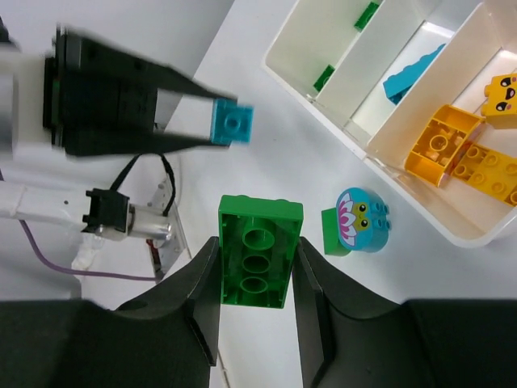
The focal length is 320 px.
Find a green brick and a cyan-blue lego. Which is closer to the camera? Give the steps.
Green brick: at (333, 246), depth ~ 32.6 cm
Cyan-blue lego: at (232, 119), depth ~ 24.5 cm
Compare the depths: 24.5 < 32.6
Answer: cyan-blue lego
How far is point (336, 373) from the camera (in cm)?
6.5
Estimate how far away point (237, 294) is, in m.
0.149
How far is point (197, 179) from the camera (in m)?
0.627
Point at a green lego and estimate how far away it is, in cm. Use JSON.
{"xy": [259, 229], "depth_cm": 12.0}
